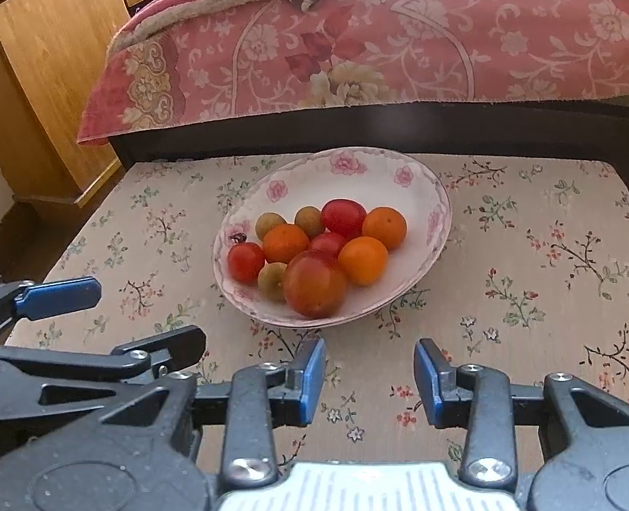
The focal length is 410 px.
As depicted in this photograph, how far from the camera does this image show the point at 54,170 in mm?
799

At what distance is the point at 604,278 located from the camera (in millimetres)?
230

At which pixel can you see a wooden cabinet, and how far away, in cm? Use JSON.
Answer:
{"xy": [40, 52], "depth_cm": 64.0}

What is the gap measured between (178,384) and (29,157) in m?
1.013

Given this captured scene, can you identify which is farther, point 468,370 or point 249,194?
point 249,194

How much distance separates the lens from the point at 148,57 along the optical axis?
43.1cm

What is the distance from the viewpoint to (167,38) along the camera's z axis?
40.9cm

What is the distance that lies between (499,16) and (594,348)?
26.1 cm

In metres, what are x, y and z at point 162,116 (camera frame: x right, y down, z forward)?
(-0.188, -0.166, 0.457)

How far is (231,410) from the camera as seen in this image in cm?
7.8

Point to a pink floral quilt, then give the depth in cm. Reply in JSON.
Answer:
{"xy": [475, 41], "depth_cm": 29.0}

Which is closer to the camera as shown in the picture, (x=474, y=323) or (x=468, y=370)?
(x=468, y=370)

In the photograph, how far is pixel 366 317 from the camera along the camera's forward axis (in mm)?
275

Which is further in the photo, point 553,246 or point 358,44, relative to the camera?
point 358,44

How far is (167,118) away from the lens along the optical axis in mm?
454

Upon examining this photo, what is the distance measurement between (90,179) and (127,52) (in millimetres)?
496

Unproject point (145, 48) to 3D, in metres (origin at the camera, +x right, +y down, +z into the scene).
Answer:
(-0.215, -0.249, 0.427)

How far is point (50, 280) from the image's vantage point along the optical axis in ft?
1.347

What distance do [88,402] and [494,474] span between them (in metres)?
0.115
